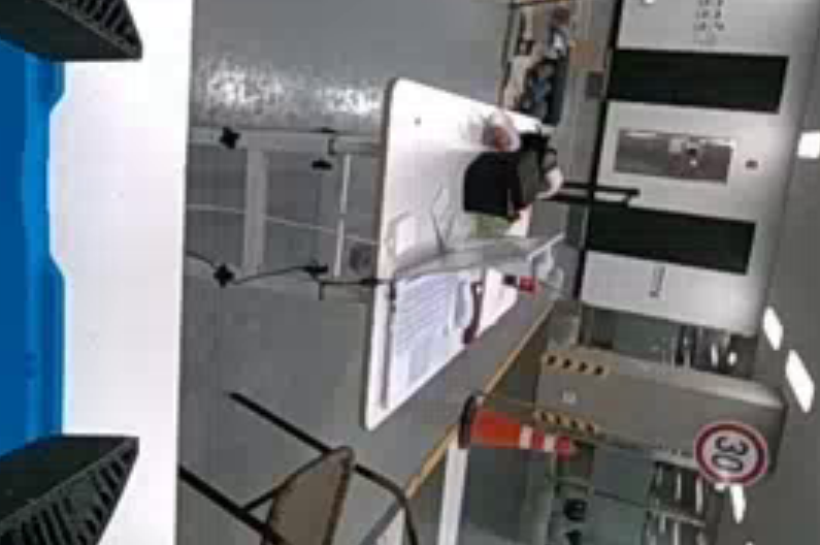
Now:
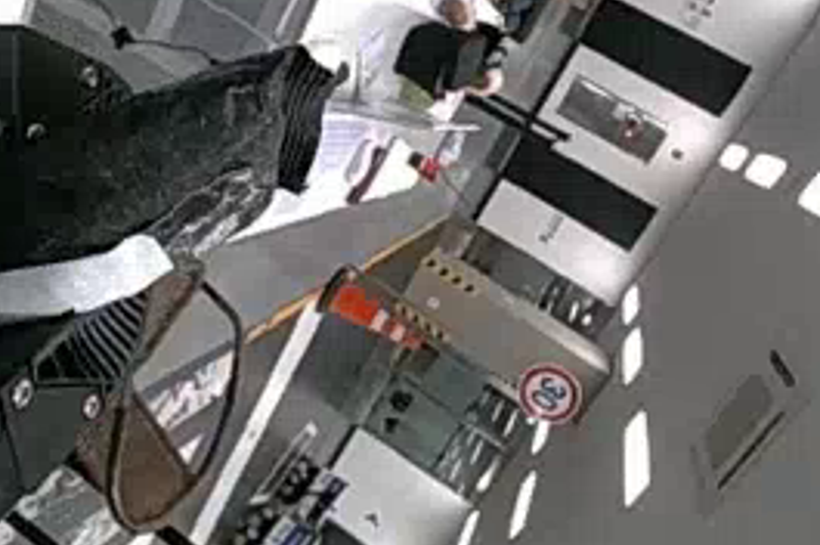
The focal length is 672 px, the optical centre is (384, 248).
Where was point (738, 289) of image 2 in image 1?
out of view
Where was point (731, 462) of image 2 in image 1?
out of view
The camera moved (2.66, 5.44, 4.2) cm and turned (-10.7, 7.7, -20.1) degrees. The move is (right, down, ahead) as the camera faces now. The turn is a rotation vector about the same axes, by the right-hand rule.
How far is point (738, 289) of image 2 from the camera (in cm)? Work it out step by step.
In image 1: out of view, so can't triangulate
Depth: about 559.9 cm
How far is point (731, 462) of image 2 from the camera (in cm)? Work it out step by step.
In image 1: out of view, so can't triangulate
Depth: about 376.4 cm
